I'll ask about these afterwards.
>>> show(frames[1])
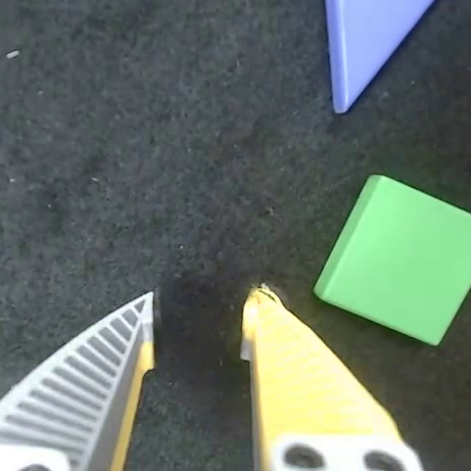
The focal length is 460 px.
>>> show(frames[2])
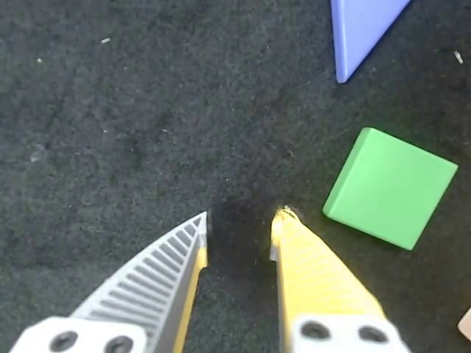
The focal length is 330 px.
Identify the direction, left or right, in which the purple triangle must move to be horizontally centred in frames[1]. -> Left.
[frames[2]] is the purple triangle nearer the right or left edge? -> Right.
